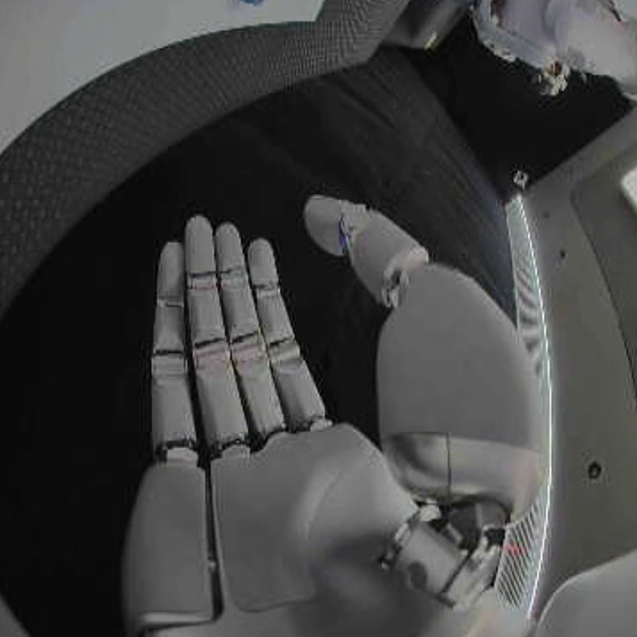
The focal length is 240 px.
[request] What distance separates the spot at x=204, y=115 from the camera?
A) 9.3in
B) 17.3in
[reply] A)
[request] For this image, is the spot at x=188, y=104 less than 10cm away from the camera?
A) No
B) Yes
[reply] A)
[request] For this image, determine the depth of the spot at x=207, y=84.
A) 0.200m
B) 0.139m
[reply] A)
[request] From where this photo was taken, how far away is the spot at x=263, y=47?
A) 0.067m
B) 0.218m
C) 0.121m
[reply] B)
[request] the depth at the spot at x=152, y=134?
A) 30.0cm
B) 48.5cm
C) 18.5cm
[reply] C)
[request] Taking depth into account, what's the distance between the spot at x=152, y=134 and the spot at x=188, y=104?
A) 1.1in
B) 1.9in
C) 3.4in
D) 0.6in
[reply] B)
